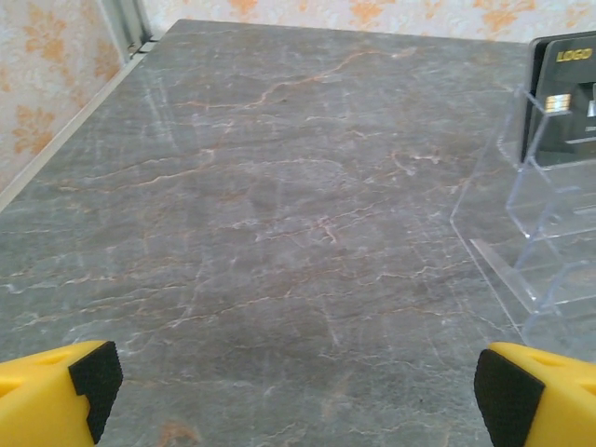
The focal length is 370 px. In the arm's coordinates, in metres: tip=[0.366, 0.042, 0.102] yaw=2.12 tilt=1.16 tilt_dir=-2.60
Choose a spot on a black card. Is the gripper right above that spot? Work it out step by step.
Black card: pixel (564, 84)
Going straight down, the gripper lands at: (295, 435)
Gap right in the image ~ 0.118 m
Gap up in the image ~ 0.118 m
Image right, in the arm's axes = (cos(yaw), sin(yaw)) = (cos(2.12), sin(2.12)) = (-0.522, 0.853)
Image up, in the arm's axes = (-sin(yaw), cos(yaw)) = (-0.853, -0.522)
Move = gap right * image right + gap up * image up = 0.118 * (-0.522, 0.853) + 0.118 * (-0.853, -0.522) = (-0.162, 0.039) m
Goal = tip + move = (0.366, 0.042) + (-0.162, 0.039) = (0.204, 0.081) m
Distance to move = sqrt((-0.162)**2 + 0.039**2) = 0.167 m
Lined up (within 0.02 m)? 0.167 >= 0.02, so no
